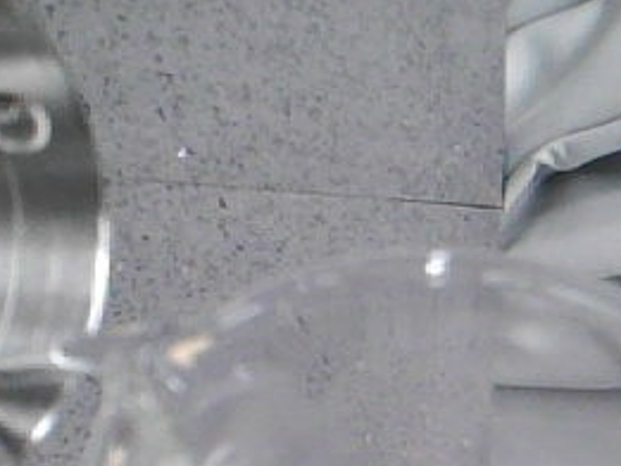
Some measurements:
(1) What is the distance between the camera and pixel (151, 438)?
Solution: 8.6 centimeters
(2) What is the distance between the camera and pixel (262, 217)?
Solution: 39.7 centimeters
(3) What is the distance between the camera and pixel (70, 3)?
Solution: 32.7 centimeters
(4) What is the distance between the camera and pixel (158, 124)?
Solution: 35.5 centimeters
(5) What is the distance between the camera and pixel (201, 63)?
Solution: 37.2 centimeters
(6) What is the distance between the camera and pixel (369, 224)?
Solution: 45.3 centimeters
